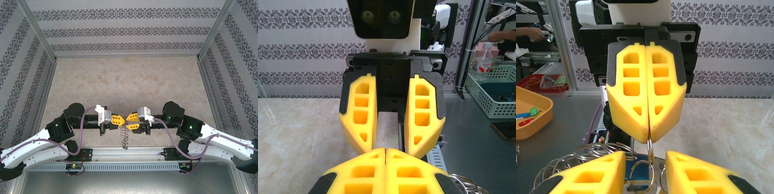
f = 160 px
1. How far apart are the surface at (269,79) and the bottle at (484,60) in real space, point to point?
roughly 102.8 centimeters
2. How far apart are the surface at (437,120) and the surface at (309,40) in real space, point to point?
roughly 73.0 centimeters
3. How far apart are the surface at (302,180) and the surface at (488,172) in real space, point to point?
roughly 50.3 centimeters
4. How far apart are the surface at (305,17) and the surface at (482,188) in real space, point to point?
roughly 82.5 centimeters
5. Need depth of the surface at (309,40) from the camera.
roughly 68.6 centimeters
6. The surface at (437,120) vs the surface at (269,79): is the first one farther from the camera? Answer yes or no.
no
